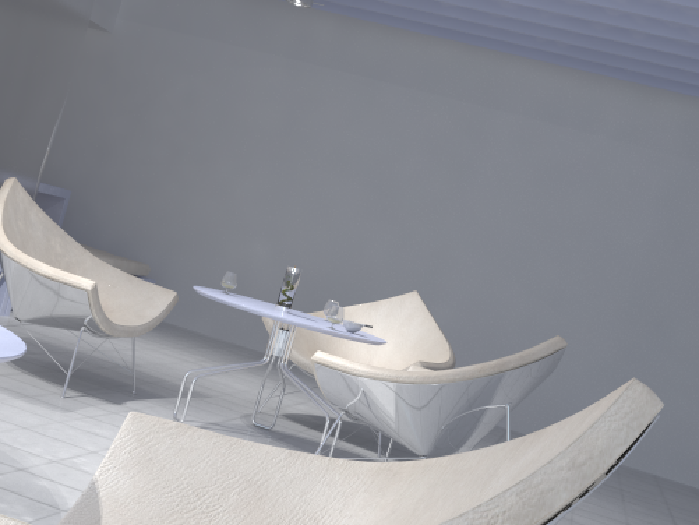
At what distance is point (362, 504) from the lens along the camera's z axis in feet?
6.15

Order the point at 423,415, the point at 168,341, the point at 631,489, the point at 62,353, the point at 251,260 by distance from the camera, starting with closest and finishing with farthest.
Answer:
the point at 423,415 → the point at 62,353 → the point at 631,489 → the point at 168,341 → the point at 251,260

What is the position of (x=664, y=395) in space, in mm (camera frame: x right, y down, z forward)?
(2120, 898, 8506)

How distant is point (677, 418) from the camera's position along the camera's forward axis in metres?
8.48

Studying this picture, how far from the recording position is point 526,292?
8.72 meters

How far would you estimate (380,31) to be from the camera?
9.02 m

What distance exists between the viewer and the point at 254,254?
358 inches

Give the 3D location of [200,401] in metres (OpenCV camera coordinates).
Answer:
(-0.69, 0.64, 5.67)

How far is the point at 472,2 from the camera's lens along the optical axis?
24.2 ft

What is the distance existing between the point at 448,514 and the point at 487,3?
19.7 feet

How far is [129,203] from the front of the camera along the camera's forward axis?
9317 mm

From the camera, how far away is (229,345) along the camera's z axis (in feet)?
29.0

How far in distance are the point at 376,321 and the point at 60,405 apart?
2.12 metres

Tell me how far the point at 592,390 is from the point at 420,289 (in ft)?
4.47

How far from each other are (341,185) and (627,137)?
2023mm

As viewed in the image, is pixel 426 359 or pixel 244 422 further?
pixel 426 359

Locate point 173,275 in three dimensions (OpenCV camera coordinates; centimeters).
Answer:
(-132, 10, 922)

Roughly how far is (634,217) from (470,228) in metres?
1.11

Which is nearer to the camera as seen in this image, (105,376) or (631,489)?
(105,376)

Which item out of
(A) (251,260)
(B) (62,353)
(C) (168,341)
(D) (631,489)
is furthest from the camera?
(A) (251,260)

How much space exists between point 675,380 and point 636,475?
0.78 metres

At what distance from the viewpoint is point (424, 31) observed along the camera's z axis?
850cm

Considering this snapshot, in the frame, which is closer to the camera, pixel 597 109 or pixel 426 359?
pixel 426 359
